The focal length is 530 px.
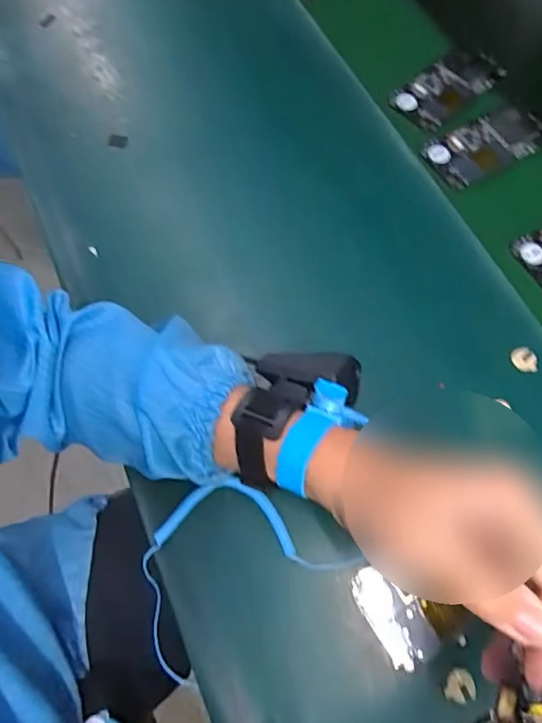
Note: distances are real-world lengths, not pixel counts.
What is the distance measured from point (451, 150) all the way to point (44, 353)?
0.427 m

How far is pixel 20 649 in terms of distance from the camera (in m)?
0.338

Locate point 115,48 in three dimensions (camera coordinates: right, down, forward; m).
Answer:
(-0.178, -0.359, 0.605)

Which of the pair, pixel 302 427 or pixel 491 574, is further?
pixel 302 427

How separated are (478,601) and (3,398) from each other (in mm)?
305

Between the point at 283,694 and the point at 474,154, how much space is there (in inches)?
19.87

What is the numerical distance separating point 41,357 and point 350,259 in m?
0.311

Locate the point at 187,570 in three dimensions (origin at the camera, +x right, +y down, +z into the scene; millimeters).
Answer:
(-63, 158, 402)

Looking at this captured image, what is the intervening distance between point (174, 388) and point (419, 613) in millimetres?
227

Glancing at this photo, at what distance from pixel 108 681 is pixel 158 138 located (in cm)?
55.0

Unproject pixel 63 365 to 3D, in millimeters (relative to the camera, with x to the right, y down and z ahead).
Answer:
(-144, 3, 369)

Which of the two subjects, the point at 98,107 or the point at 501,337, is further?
the point at 98,107

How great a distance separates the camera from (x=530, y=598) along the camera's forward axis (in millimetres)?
218

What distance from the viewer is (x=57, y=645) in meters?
0.390

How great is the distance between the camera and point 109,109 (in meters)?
0.575

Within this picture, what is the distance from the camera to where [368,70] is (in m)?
0.668

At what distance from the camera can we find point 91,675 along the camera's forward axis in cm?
48.7

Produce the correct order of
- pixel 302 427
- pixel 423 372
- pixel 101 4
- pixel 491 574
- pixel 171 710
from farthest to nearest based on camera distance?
1. pixel 171 710
2. pixel 101 4
3. pixel 423 372
4. pixel 302 427
5. pixel 491 574

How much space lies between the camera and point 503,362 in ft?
1.433

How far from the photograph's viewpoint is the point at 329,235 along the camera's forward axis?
54.5 centimetres

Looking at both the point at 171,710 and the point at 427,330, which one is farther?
the point at 171,710

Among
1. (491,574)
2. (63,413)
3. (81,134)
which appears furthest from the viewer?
(81,134)

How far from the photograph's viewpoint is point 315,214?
1.809 ft
